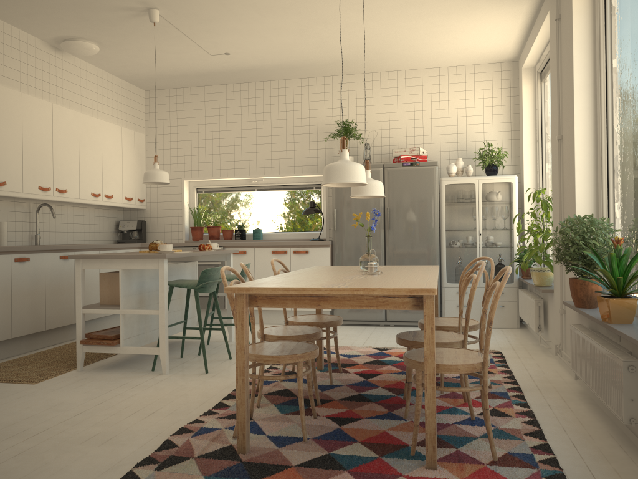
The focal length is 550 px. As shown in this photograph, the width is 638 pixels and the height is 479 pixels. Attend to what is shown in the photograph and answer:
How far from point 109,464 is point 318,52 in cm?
453

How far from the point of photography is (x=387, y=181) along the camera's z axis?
5.94 metres

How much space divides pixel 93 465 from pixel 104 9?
147 inches

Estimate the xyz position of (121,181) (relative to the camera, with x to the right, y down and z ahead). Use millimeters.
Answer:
(-2350, -636, 6563)

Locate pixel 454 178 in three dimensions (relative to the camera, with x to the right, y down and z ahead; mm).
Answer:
(1433, -606, 5843)

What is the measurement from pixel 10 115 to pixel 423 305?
4.30m

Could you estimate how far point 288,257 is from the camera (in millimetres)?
6134

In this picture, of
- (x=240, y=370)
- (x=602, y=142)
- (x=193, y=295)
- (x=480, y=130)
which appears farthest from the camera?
(x=480, y=130)

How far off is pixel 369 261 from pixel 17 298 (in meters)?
3.24

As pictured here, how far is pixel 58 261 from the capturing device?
514 cm

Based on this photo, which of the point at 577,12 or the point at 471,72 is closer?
the point at 577,12

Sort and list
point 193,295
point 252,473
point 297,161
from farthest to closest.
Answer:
point 297,161 > point 193,295 > point 252,473

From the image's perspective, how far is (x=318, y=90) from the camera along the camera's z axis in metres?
6.63

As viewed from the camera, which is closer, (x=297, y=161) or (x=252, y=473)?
(x=252, y=473)

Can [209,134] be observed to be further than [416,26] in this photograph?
Yes

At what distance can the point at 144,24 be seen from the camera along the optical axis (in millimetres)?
4956

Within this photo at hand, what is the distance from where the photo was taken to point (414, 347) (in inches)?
113

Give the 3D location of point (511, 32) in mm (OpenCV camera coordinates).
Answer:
(1830, -1933, 5260)

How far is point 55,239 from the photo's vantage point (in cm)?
593

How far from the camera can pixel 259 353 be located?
262 centimetres

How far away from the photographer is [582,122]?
3.61 m

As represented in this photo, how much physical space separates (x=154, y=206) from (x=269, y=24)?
310 centimetres

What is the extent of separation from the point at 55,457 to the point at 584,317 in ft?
9.94
